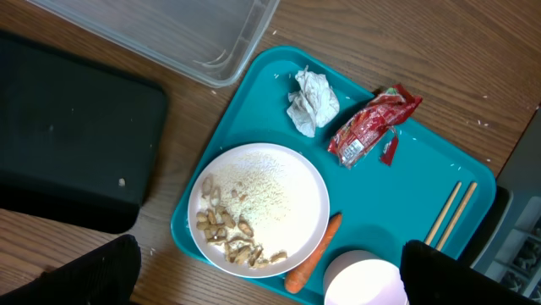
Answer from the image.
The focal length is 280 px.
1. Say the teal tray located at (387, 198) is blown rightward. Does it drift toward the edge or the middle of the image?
the edge
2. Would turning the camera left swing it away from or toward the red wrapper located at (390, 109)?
away from
